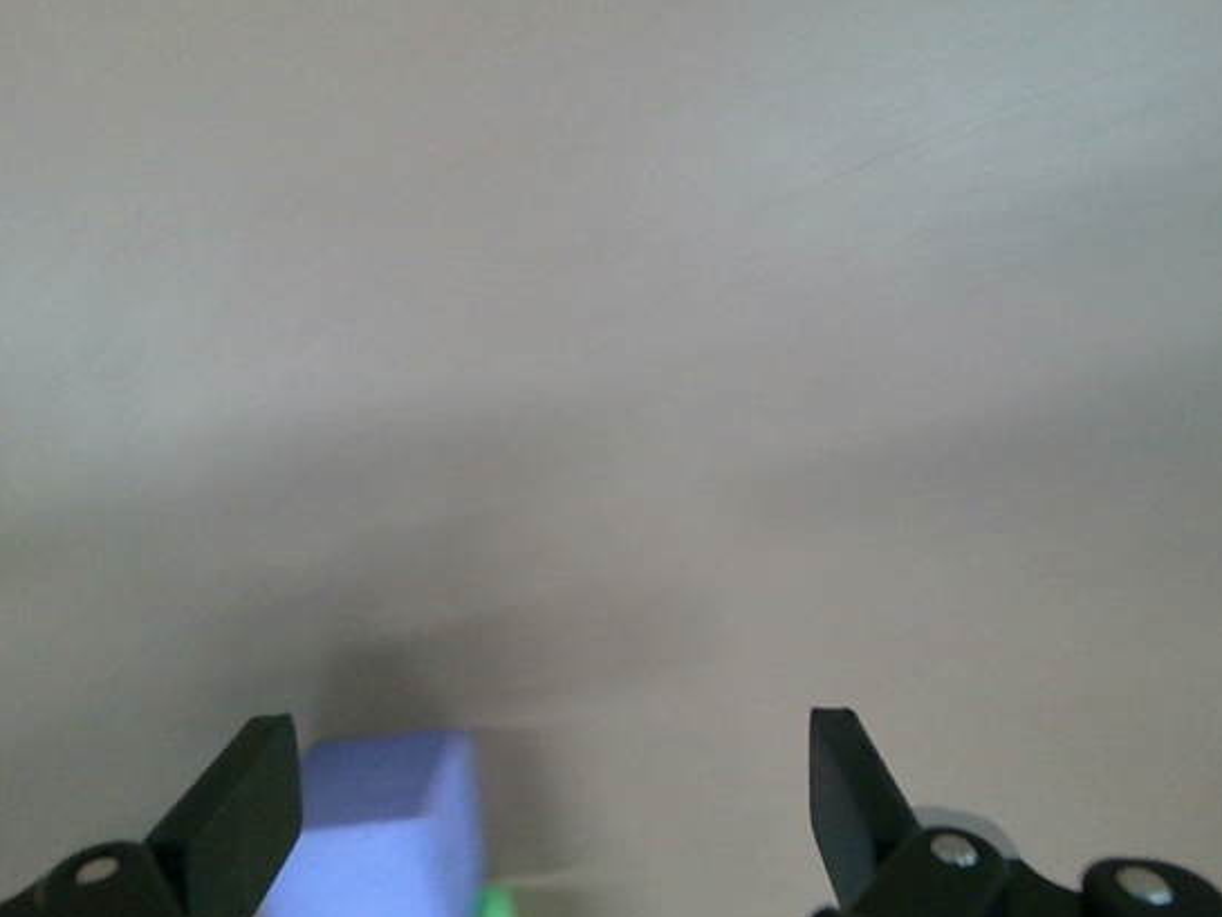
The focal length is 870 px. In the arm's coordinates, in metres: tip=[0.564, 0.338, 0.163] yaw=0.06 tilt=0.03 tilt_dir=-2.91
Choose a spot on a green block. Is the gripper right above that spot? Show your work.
Green block: pixel (501, 913)
Where the gripper would land: (592, 520)
Error right in the image ≈ -0.036 m
Error up in the image ≈ -0.153 m
Image right, in the arm's axes = (cos(yaw), sin(yaw)) = (cos(0.06), sin(0.06)) = (0.998, 0.060)
Image up, in the arm's axes = (-sin(yaw), cos(yaw)) = (-0.060, 0.998)
Move = error right × image right + error up × image up = -0.036 × (0.998, 0.060) + (-0.153) × (-0.060, 0.998) = (-0.027, -0.155) m
Goal = tip + move = (0.564, 0.338) + (-0.027, -0.155) = (0.537, 0.183) m
Distance to move = √((-0.027)² + (-0.155)²) = 0.157 m
Lined up (within 0.02 m)? 0.157 ≥ 0.02, so no
